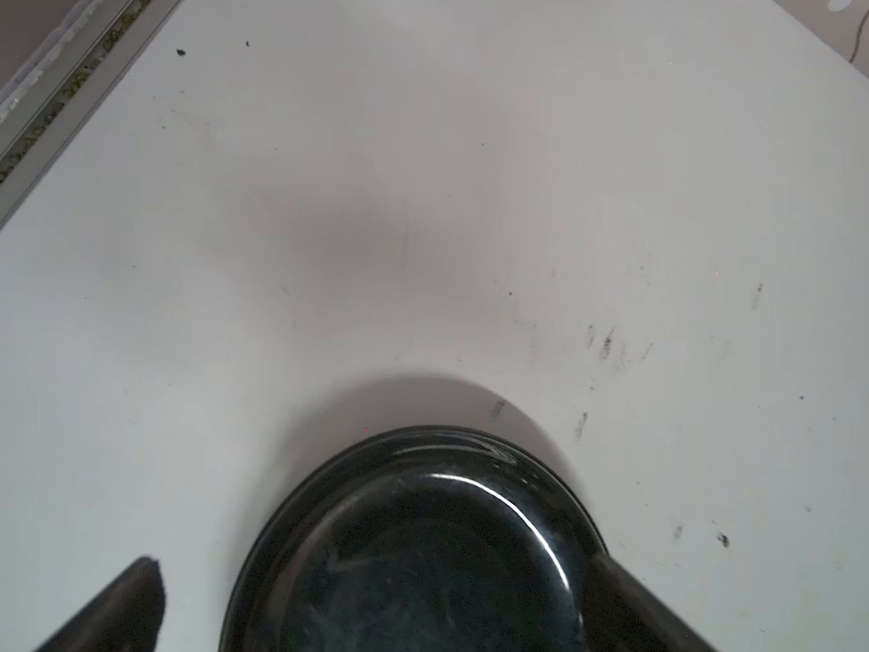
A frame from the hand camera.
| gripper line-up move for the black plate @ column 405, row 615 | right 1.4 centimetres / down 7.5 centimetres |
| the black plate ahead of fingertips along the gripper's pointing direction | 3.9 centimetres |
